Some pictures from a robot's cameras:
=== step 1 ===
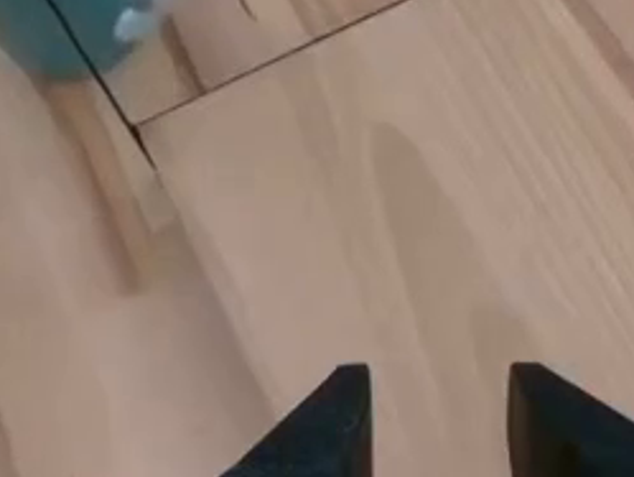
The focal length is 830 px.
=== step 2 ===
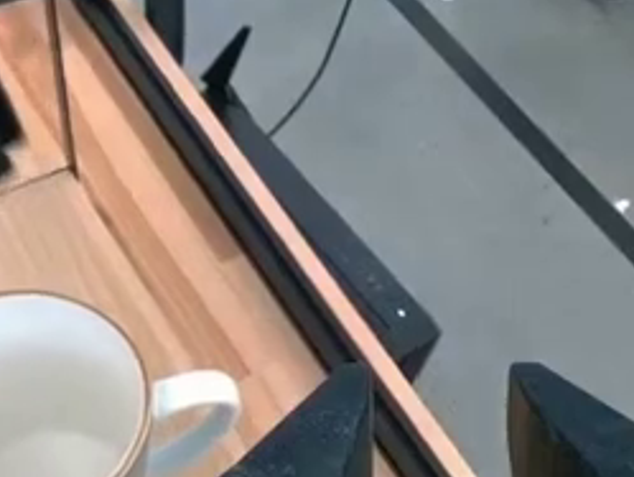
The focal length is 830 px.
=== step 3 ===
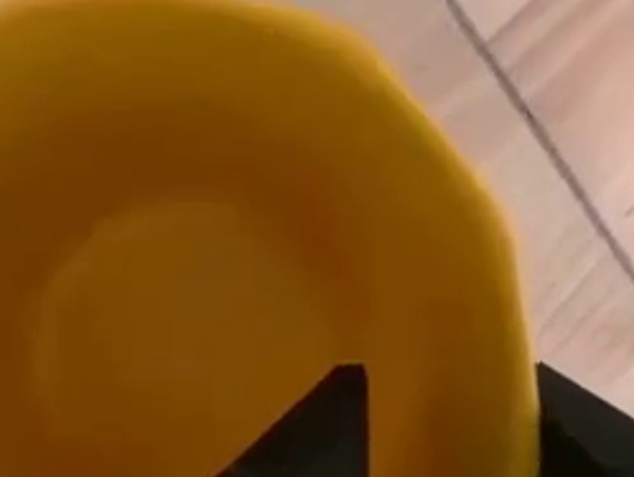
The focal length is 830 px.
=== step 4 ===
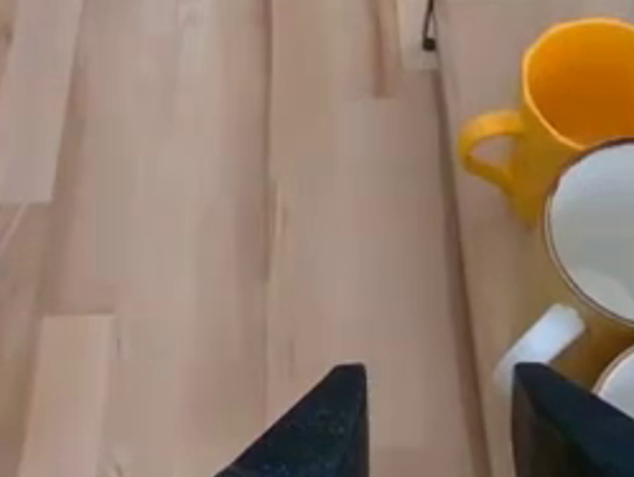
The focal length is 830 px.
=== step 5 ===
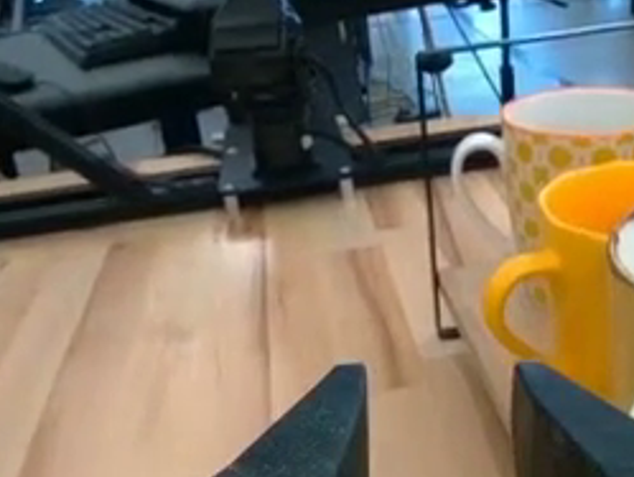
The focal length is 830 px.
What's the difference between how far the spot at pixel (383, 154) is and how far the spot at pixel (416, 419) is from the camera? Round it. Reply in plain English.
Close to 0.37 m.
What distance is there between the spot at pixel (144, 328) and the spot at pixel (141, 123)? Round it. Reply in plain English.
They're about 0.53 m apart.
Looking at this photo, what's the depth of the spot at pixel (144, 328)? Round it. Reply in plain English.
0.59 m or so.
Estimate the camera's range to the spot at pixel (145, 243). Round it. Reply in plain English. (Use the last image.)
That's 0.73 m.
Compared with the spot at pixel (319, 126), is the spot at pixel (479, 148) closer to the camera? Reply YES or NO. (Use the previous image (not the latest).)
YES
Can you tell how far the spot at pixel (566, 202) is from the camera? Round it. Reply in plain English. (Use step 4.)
0.35 m or so.
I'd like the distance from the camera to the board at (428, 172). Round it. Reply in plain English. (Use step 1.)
Looks like 0.35 m.
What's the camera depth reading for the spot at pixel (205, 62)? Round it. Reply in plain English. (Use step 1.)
The camera is 0.44 m from the spot at pixel (205, 62).
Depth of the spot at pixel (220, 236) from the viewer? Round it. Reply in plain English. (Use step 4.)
Roughly 0.53 m.
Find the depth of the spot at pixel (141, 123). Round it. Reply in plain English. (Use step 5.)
1.07 m, roughly.
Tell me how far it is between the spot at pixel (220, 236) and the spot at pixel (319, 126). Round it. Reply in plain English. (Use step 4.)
Close to 0.10 m.
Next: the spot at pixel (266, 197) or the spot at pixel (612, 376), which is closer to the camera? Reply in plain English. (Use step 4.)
The spot at pixel (612, 376) is in front.
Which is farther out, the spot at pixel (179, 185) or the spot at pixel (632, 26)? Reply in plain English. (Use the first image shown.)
The spot at pixel (632, 26) sits farther back.
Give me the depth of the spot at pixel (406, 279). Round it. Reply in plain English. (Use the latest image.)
I'd estimate 0.60 m.
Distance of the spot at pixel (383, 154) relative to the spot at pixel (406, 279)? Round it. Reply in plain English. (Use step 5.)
Roughly 0.24 m.
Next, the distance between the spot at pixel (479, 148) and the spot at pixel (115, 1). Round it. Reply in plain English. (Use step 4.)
Approximately 0.32 m.
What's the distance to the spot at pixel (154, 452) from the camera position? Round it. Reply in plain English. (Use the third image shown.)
That's 0.15 m.
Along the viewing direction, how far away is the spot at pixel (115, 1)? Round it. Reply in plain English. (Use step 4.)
I'd say 0.62 m.
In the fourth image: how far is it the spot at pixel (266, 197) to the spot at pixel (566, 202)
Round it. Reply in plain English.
Roughly 0.23 m in a straight line.
